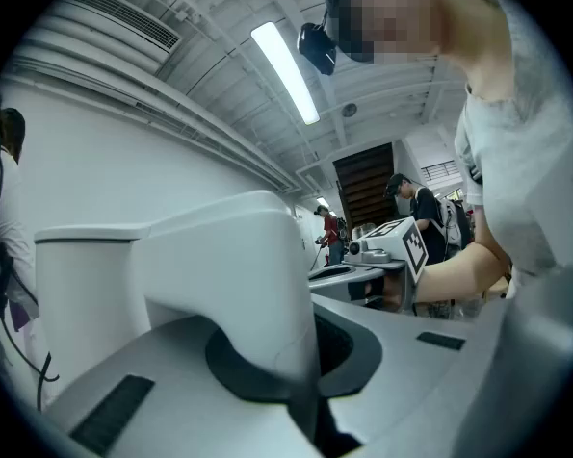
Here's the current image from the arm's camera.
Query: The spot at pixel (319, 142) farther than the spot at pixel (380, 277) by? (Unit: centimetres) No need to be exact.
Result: 208 centimeters
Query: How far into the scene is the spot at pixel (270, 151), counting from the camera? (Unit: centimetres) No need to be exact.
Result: 220 centimeters
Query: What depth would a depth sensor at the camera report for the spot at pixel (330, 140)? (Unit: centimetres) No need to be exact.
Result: 220 centimeters
